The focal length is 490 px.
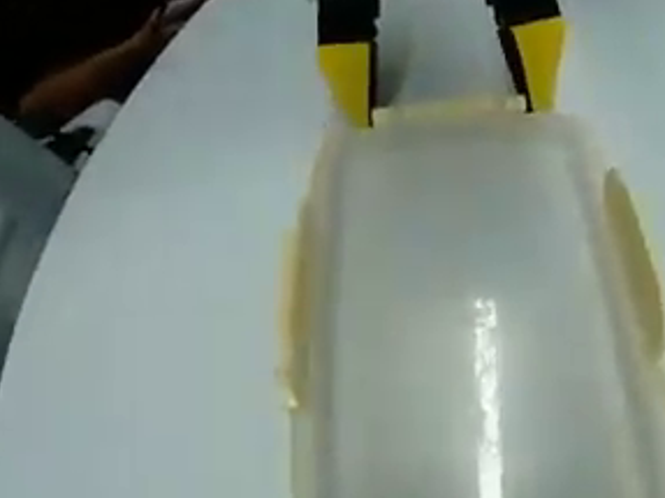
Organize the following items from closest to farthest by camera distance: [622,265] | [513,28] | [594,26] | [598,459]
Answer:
[598,459] → [622,265] → [513,28] → [594,26]

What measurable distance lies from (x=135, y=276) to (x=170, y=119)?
11.8 cm

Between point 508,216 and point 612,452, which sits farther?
point 508,216

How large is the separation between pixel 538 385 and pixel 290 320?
82 mm

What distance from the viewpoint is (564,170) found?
17.4cm

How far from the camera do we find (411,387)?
132 mm

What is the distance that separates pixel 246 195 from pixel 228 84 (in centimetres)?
11.0

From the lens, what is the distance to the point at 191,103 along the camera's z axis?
289 millimetres

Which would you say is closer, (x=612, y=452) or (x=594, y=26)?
(x=612, y=452)

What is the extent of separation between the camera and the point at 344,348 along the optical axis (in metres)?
0.145

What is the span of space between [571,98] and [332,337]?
6.14 inches

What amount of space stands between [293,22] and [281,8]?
38 mm

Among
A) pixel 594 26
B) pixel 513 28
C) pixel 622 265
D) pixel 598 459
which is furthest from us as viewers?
pixel 594 26

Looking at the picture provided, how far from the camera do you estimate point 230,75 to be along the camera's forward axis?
29.5 centimetres

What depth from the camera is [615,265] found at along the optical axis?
143 mm

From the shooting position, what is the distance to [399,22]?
284mm

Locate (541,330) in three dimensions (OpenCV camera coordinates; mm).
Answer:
(60, 23, 131)

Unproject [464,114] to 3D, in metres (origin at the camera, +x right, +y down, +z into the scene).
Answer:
(0.053, -0.061, 0.205)

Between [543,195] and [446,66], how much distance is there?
0.107 metres

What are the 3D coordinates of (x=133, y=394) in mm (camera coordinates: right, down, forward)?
(-81, 49, 175)

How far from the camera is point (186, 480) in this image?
0.484 ft

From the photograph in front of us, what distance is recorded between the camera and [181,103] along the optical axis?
0.294 meters

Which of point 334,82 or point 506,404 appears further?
point 334,82
